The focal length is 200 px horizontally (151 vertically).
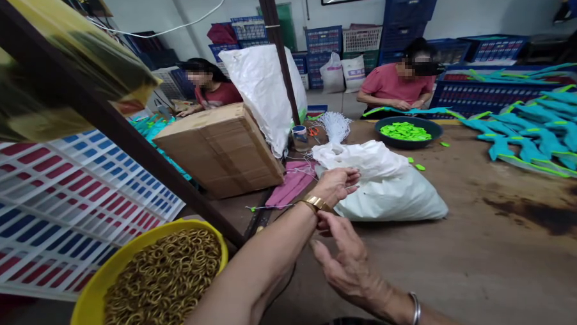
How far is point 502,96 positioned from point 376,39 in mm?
2390

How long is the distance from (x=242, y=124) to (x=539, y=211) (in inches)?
39.78

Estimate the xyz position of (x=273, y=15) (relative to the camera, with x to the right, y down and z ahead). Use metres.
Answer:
(-0.059, -0.741, 0.645)

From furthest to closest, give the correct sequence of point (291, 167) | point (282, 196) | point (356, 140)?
point (356, 140) → point (291, 167) → point (282, 196)

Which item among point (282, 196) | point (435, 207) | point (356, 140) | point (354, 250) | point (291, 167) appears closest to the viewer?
point (354, 250)

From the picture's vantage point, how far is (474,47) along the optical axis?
246.9 centimetres

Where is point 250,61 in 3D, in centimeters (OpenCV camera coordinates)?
(-12.4, -43.9, 59.4)

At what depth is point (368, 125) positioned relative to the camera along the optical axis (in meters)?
1.159

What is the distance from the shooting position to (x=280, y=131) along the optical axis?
94.2 centimetres

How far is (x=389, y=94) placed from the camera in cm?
128.5

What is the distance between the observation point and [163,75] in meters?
3.798

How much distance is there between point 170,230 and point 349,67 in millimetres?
3540

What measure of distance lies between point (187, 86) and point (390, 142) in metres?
4.393

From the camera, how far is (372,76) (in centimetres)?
121.0

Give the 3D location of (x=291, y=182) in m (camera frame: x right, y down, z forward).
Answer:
(0.013, 0.101, 0.847)

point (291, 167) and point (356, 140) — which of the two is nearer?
point (291, 167)

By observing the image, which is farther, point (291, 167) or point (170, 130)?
point (291, 167)

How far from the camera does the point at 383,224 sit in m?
0.689

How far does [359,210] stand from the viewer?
0.589 m

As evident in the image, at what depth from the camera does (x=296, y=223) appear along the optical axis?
0.307 meters

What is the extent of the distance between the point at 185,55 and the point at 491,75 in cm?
539.2

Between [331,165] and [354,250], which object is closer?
[354,250]

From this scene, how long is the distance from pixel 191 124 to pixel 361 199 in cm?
59.3
